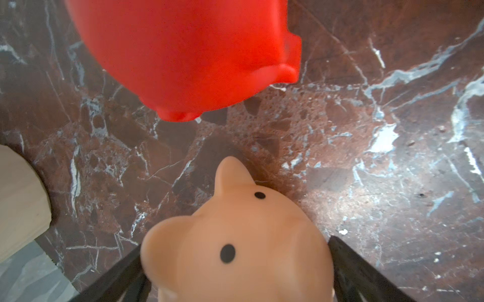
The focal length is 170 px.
Input: whats the distance gripper tips -> the peach-tan plastic piggy bank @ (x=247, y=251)
Report lengths in cm.
Output: 2.1 cm
